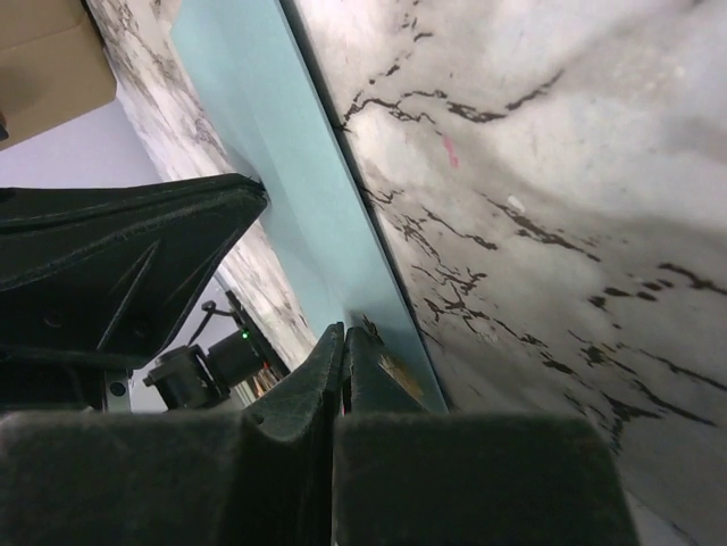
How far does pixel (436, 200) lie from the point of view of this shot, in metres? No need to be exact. ~0.07 metres
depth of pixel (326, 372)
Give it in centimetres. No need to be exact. ~10 centimetres
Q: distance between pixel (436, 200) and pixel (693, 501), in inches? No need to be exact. ~2 inches
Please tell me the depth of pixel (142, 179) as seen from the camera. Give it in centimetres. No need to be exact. ~69 centimetres
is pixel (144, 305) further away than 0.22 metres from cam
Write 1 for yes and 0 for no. 0
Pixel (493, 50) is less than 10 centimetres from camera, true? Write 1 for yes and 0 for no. 1
